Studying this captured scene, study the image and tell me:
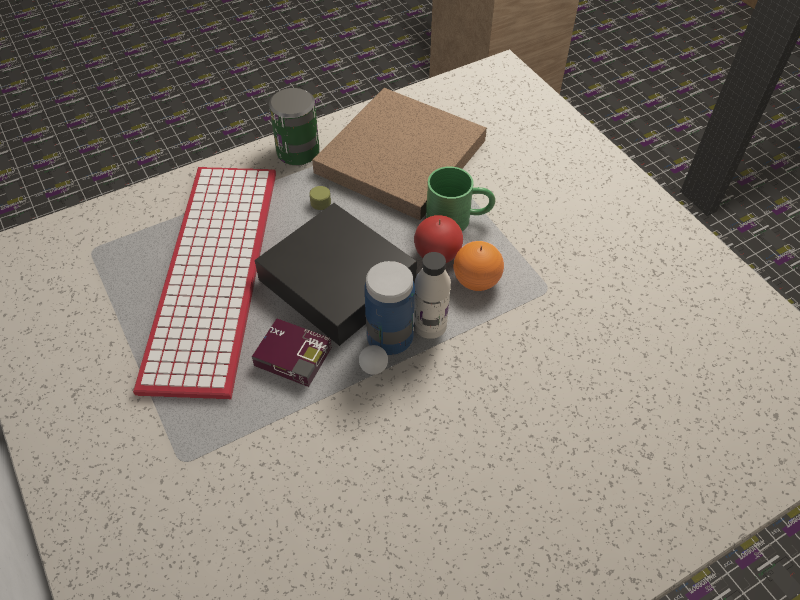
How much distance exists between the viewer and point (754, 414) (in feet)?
3.38

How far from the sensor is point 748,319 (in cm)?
112.6

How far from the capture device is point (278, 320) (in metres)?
1.09

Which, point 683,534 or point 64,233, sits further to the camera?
point 64,233

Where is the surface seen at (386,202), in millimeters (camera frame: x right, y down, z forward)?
(-22, -158, 1254)

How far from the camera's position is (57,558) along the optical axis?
909mm

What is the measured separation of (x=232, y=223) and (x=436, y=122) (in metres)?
0.40

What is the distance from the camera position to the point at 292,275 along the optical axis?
3.637 feet

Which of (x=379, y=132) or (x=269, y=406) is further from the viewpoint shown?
(x=379, y=132)

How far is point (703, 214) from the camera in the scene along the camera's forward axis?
2538mm

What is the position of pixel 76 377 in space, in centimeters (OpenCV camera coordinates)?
(-44.2, 10.6, 106.0)

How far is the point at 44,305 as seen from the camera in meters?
1.14

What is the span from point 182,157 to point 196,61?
550 mm

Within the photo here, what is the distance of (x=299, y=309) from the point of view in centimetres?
111.7

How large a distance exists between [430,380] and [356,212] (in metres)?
0.33

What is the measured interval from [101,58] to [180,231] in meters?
2.17

